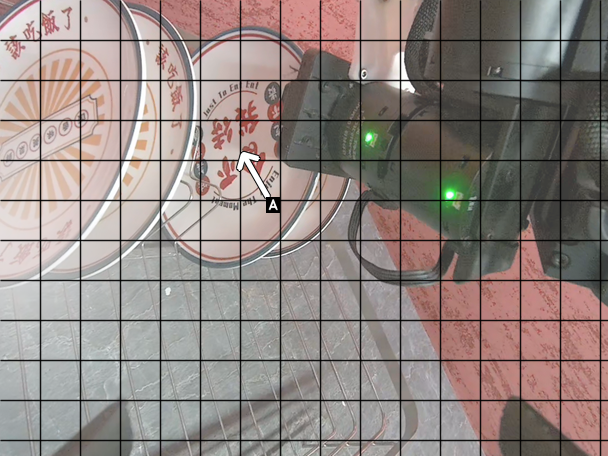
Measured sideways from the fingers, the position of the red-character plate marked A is 0.064 m left.
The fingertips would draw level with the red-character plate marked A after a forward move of 0.257 m.
